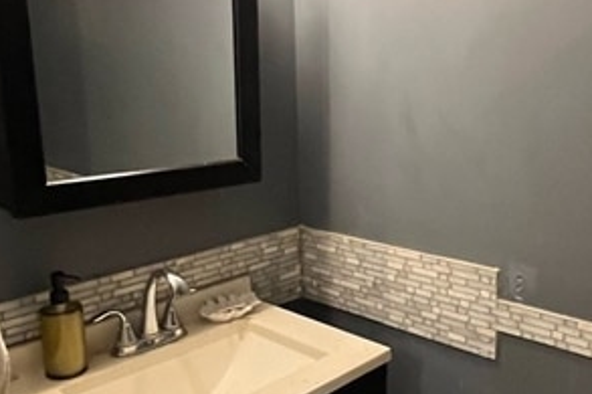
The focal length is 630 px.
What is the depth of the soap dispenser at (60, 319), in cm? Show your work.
Edge pixels: (59, 271), (66, 380)
Actual size ≈ 20.6 cm
Size in pixels = sqrt((66 - 59)^2 + (380 - 271)^2) = 109 px
Depth = focal length * actual size / size in pixels = 630 * 20.6 / 109 = 119.1 cm
